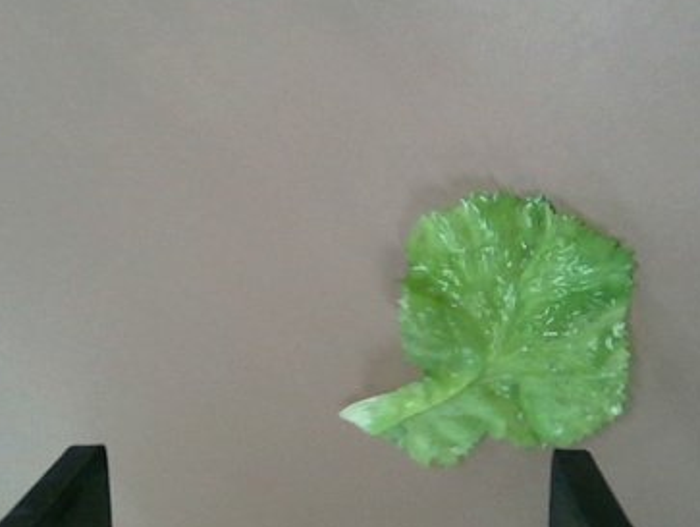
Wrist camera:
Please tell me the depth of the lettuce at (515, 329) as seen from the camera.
Around 14 in.
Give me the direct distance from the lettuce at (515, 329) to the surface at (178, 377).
Around 8 in.
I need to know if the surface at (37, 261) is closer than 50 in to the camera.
Yes.
